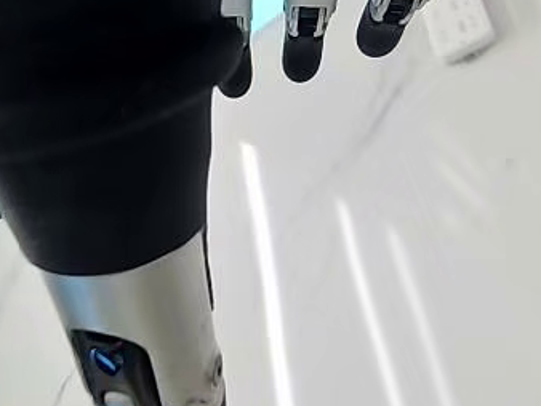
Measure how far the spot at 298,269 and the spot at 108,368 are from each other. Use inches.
26.9

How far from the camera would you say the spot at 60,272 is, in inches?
2.4

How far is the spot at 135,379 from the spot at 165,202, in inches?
1.2

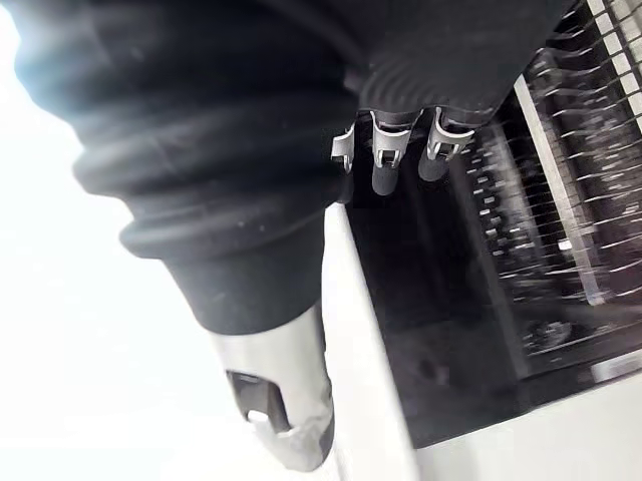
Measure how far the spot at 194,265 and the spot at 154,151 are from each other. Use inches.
0.9

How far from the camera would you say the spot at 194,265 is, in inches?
2.4

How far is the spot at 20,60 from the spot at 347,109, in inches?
2.2

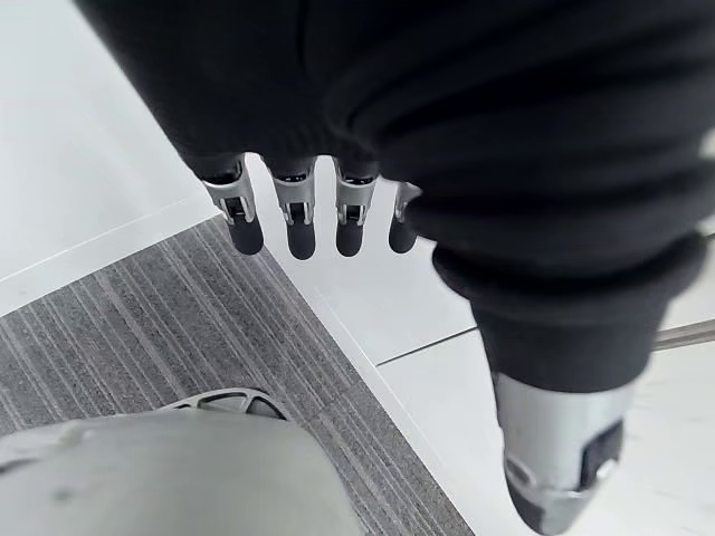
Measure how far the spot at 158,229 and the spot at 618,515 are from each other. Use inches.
28.5

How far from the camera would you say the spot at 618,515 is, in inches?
12.8

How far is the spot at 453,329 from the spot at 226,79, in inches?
14.4

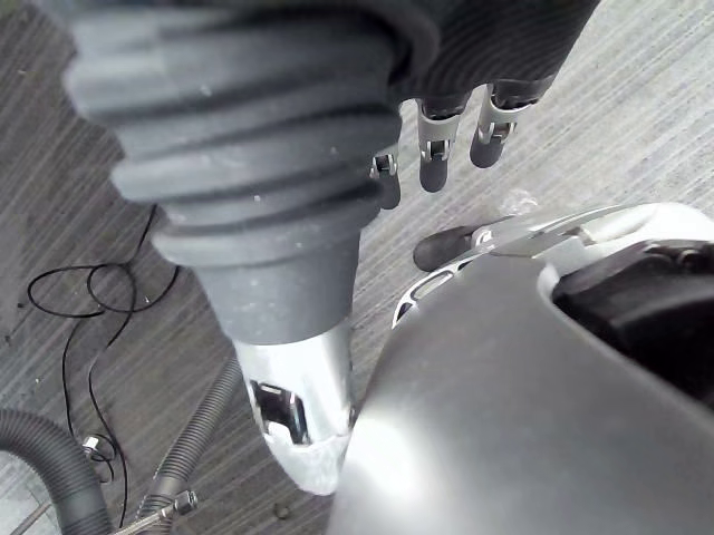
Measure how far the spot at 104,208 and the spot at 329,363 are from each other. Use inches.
33.8

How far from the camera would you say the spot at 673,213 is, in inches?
5.7

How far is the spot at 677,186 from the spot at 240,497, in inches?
39.5

